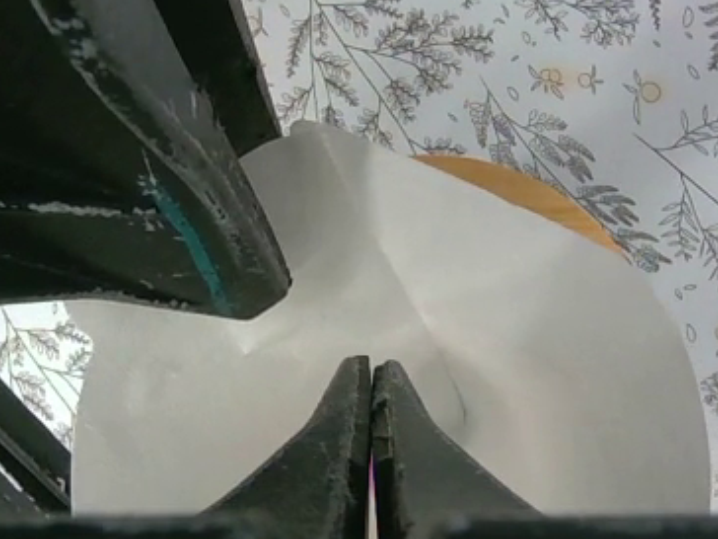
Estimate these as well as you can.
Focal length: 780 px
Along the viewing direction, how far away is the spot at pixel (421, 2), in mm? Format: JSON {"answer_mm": 329}
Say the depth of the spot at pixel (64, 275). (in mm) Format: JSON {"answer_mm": 110}
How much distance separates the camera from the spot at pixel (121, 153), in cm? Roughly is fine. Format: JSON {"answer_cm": 9}
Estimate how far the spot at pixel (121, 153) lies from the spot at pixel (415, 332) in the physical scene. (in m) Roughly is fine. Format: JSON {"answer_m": 0.07}
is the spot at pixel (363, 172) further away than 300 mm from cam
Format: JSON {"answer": false}
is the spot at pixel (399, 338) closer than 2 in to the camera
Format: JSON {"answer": false}
